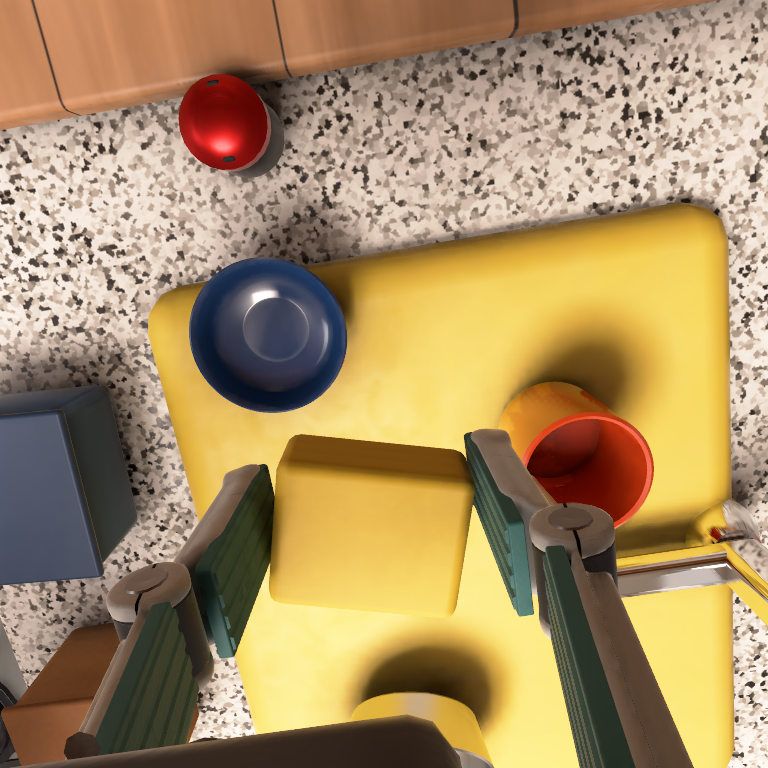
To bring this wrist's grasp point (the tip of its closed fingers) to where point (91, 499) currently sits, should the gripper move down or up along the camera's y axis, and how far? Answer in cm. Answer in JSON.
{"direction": "down", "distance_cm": 4.4}

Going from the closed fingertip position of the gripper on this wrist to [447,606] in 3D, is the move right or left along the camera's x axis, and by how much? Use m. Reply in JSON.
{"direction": "right", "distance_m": 0.022}

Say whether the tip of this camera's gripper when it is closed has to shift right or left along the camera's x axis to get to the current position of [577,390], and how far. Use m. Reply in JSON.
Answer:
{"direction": "right", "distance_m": 0.133}

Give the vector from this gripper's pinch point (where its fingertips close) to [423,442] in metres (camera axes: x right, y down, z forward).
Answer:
(0.033, 0.007, 0.260)

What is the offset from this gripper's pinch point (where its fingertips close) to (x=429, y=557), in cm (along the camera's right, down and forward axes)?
(1.7, 1.2, -0.5)

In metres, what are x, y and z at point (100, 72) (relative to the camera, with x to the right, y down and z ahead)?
(-0.171, -0.188, 0.356)

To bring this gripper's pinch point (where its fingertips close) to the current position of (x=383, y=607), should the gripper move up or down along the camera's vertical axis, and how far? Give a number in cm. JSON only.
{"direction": "down", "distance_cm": 2.8}

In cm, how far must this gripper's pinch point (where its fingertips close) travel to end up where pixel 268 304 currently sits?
25.5

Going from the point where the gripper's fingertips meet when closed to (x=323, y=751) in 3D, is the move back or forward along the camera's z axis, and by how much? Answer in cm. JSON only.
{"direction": "back", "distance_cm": 13.8}

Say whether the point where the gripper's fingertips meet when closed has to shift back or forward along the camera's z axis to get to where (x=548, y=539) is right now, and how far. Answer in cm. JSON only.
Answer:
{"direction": "back", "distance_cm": 5.2}

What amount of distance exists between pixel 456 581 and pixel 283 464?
0.059m

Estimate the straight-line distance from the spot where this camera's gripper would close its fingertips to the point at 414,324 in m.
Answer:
0.251

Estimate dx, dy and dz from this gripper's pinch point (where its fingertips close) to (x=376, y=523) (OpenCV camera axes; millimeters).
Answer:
(2, 2, -8)

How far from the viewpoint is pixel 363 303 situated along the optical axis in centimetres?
40.3

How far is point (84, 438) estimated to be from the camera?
15.95 inches

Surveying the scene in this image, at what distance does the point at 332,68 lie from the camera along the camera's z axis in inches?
14.66

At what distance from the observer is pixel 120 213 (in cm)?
41.6

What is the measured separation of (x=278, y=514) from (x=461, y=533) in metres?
0.051

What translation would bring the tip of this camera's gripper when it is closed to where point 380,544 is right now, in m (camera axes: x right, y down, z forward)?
(0.003, 0.008, -0.006)

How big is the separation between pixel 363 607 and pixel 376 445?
1.82 inches
